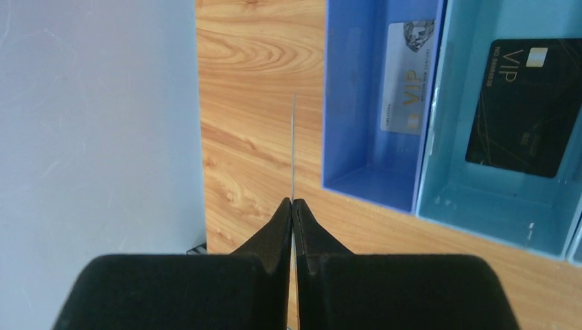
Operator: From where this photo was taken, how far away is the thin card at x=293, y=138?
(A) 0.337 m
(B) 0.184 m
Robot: (A)
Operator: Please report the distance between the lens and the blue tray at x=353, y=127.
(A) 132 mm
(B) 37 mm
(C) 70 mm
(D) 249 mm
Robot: (D)
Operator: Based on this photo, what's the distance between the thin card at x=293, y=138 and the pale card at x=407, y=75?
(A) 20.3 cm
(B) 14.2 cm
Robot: (B)
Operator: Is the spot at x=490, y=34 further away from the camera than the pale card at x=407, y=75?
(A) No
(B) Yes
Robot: (A)
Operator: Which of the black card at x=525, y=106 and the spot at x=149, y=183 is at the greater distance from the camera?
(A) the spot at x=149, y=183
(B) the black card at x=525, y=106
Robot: (A)
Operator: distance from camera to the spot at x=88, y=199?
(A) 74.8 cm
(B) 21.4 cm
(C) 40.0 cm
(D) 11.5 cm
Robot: (C)
